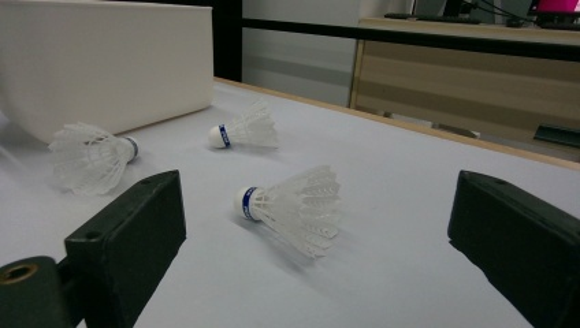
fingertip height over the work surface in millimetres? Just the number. 94
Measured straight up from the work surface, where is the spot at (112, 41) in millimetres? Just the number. 112
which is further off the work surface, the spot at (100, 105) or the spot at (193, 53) spot at (193, 53)
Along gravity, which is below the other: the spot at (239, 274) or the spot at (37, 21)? spot at (239, 274)
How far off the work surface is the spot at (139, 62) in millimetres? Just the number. 87
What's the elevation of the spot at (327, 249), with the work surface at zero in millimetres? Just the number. 0
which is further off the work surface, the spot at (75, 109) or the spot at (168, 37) spot at (168, 37)
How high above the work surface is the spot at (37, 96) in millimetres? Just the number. 63
